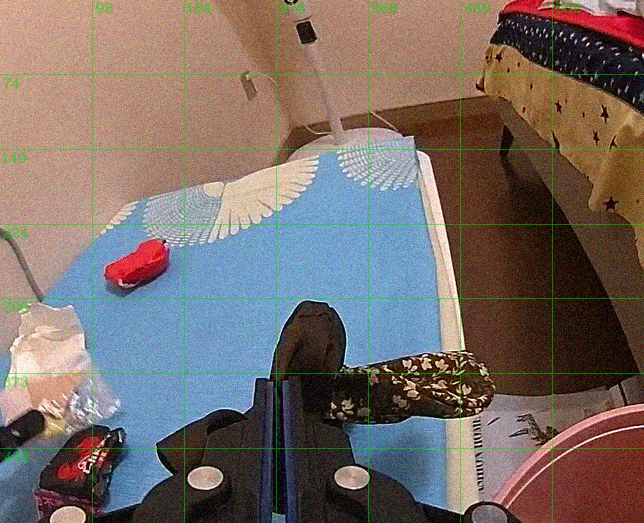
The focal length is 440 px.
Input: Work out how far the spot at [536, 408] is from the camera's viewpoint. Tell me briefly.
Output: 538 mm or so.
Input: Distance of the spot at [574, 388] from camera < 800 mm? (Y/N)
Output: Y
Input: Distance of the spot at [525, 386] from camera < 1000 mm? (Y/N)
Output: Y
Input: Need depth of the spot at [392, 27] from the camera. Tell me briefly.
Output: Roughly 1337 mm.
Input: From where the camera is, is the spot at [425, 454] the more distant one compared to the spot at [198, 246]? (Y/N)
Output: N
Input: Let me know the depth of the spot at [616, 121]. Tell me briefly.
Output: I'd estimate 405 mm.
